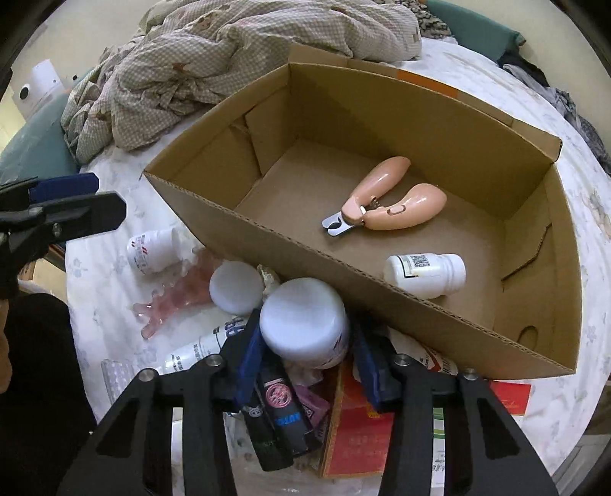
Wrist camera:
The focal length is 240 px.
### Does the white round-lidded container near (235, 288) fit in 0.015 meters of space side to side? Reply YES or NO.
NO

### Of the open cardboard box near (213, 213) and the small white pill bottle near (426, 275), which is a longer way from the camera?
My answer is the small white pill bottle.

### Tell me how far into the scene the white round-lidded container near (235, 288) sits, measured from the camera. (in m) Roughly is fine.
The camera is 0.13 meters from the white round-lidded container near (235, 288).

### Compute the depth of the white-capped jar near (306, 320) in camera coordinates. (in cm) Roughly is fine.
The camera is 9 centimeters from the white-capped jar near (306, 320).

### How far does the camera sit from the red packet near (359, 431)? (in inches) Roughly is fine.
About 4 inches from the camera.

